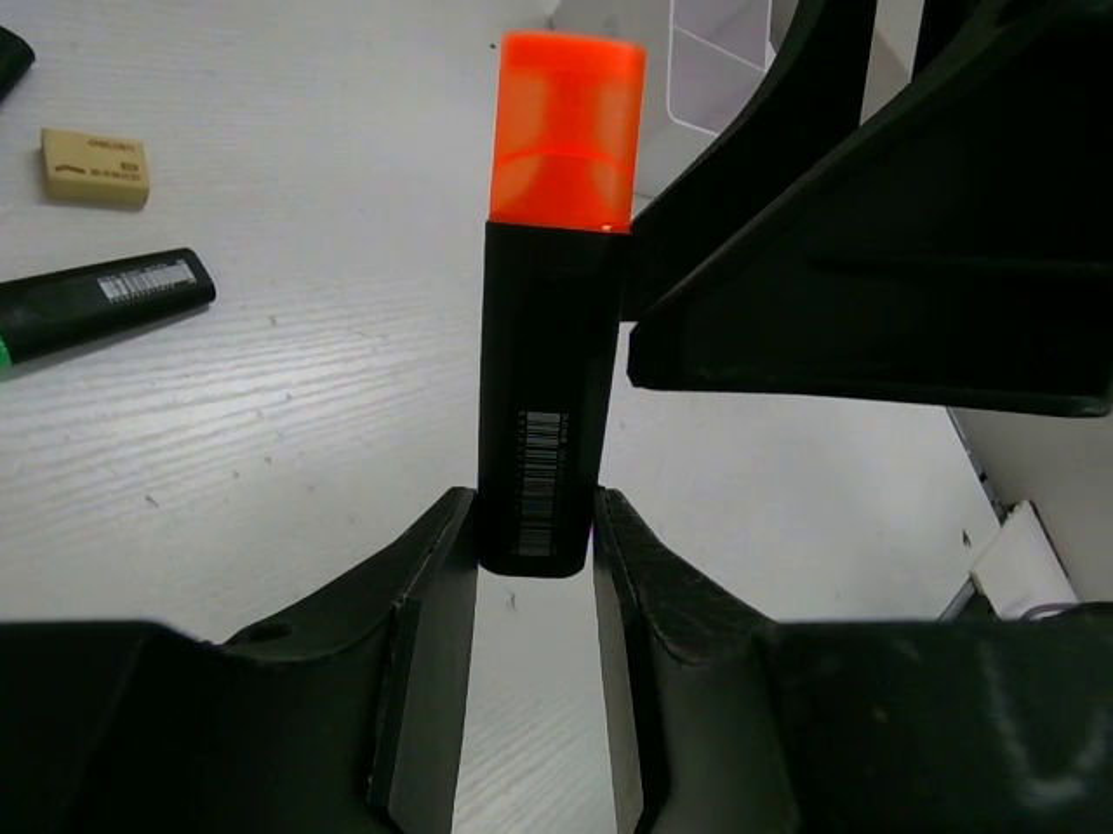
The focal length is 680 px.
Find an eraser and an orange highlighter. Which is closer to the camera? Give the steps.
Eraser: pixel (91, 169), depth ≈ 25.1 cm
Orange highlighter: pixel (569, 87), depth ≈ 11.7 cm
Depths: 11.7 < 25.1
Closer to the camera: orange highlighter
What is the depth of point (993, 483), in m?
0.743
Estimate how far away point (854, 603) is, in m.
0.482
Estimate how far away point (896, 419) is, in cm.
61.3
